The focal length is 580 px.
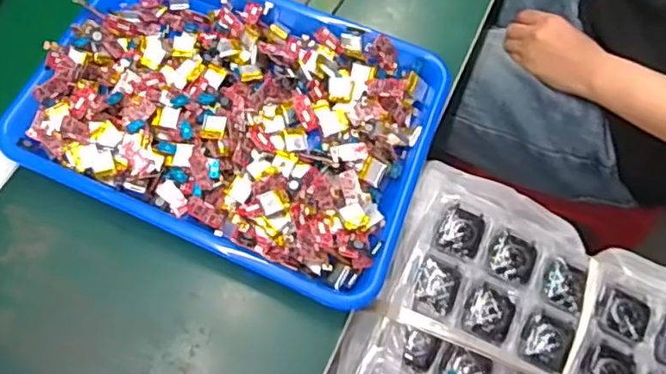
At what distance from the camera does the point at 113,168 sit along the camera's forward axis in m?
0.441

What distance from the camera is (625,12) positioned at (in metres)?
0.721

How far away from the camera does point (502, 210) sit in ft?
1.879

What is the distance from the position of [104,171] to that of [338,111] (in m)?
0.199

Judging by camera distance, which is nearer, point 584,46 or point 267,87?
point 267,87

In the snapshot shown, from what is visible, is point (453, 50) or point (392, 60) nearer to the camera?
point (392, 60)

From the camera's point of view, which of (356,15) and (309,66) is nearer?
(309,66)

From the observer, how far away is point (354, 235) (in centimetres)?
46.0

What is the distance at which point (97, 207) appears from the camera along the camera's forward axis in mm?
456

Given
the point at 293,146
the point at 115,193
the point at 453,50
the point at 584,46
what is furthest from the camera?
the point at 584,46

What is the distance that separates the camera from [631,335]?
21.76 inches

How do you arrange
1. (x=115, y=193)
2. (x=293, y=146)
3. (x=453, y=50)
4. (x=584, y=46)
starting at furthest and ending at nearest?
(x=584, y=46) > (x=453, y=50) > (x=293, y=146) > (x=115, y=193)

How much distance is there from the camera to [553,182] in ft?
2.534

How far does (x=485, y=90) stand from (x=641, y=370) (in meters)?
0.337

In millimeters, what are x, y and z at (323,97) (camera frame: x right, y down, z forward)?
(-10, -78, 503)

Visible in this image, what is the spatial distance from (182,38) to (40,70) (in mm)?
130

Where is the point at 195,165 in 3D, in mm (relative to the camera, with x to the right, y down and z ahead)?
(-111, -18, 456)

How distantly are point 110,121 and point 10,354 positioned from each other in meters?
0.192

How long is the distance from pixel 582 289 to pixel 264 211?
292 millimetres

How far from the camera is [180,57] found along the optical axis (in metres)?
0.503

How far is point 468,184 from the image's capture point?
1.944ft

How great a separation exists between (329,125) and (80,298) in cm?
24.5

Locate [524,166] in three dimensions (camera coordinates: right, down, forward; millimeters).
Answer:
(225, -29, 772)
